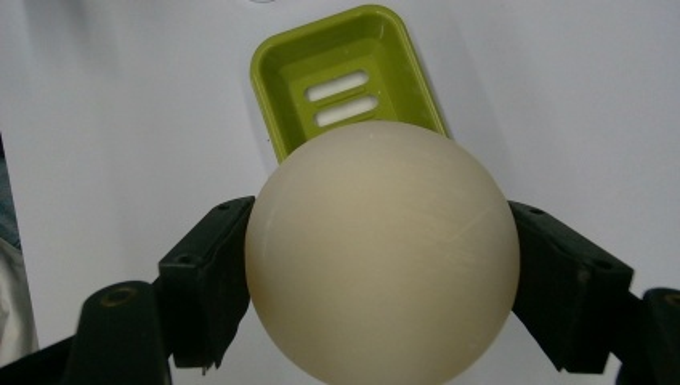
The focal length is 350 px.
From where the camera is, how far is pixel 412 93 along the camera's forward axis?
20.3 cm

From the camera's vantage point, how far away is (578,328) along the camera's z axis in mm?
68

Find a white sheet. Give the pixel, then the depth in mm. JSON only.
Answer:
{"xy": [121, 121], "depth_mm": 239}

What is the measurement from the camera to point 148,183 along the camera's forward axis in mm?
233

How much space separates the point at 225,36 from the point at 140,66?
0.208 feet

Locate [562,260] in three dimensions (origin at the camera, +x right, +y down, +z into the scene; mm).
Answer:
(45, 14, 71)

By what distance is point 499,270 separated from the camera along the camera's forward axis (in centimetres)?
7.9

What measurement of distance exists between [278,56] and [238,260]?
0.526 ft

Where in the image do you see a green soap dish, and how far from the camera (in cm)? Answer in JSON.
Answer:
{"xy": [289, 89], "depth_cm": 22.2}

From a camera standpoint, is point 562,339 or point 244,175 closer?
point 562,339

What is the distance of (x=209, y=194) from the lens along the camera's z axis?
0.23 m

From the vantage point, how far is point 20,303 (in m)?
0.31

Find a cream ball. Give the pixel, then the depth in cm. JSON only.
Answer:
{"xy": [382, 257], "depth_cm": 7.3}

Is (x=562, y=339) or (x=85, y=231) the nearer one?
(x=562, y=339)

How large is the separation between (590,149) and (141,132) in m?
0.30

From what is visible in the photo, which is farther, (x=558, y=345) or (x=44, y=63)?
(x=44, y=63)

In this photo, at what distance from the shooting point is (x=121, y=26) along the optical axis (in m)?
0.25

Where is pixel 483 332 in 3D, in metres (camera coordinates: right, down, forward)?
(0.032, 0.031, 0.078)

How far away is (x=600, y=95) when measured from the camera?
0.23 metres

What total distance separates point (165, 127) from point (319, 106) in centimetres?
10.7
